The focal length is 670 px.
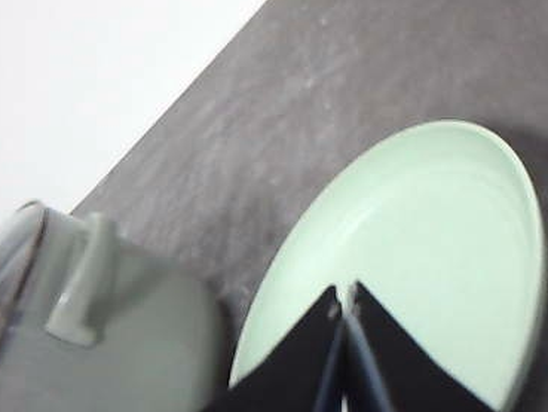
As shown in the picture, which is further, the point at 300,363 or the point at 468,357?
the point at 468,357

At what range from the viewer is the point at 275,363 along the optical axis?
0.319ft

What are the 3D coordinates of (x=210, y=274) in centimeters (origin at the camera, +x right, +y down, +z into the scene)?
(-4.9, 5.3, 53.5)

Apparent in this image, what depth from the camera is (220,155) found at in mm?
661

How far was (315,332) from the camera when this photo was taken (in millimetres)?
107

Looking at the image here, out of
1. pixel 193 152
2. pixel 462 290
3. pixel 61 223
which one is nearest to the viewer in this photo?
pixel 462 290

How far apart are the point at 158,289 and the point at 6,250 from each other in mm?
146

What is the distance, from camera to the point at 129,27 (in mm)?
867

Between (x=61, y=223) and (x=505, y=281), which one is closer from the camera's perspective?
(x=505, y=281)

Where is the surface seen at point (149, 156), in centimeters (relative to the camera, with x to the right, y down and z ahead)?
(-16.1, -6.4, 89.2)

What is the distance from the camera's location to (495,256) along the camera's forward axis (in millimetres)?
280

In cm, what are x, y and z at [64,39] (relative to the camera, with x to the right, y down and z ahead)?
(-26.8, -21.5, 89.1)

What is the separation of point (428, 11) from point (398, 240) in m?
0.192

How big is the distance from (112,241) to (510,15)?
0.829 feet

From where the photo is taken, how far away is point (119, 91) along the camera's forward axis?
94.1cm

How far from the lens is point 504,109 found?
1.085ft

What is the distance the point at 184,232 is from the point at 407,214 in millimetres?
325

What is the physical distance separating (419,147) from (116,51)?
25.39 inches

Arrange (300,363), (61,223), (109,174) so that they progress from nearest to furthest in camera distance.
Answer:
(300,363) → (61,223) → (109,174)

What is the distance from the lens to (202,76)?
34.87 inches

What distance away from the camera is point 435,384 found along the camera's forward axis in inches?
3.54

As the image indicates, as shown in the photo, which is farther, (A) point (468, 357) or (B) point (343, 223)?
(B) point (343, 223)

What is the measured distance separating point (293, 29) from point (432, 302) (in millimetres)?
438
